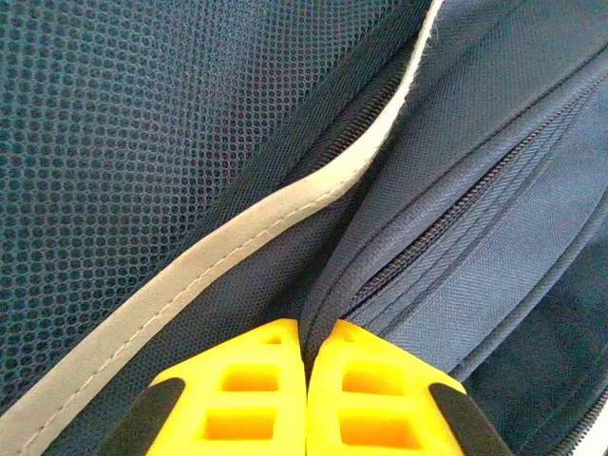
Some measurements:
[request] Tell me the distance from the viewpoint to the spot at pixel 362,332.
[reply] ~3.3 inches
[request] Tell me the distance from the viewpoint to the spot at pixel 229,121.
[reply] ~4.1 inches
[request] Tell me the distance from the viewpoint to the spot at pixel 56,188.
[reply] ~3.3 inches
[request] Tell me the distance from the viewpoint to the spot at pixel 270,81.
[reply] ~4.2 inches
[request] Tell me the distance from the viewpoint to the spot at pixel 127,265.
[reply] ~3.7 inches
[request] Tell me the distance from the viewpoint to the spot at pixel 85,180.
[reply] ~3.4 inches
